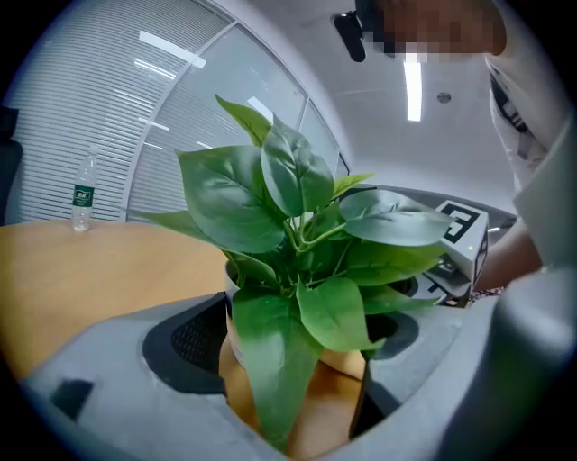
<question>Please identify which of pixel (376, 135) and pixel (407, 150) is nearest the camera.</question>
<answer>pixel (407, 150)</answer>
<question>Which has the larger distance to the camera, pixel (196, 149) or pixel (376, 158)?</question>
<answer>pixel (376, 158)</answer>
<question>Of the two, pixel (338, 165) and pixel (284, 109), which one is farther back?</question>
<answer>pixel (338, 165)</answer>
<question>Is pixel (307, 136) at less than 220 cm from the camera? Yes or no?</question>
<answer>yes</answer>
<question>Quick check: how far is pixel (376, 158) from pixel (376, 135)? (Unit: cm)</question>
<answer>58 cm</answer>
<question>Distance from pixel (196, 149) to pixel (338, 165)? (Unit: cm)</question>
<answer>237 cm</answer>
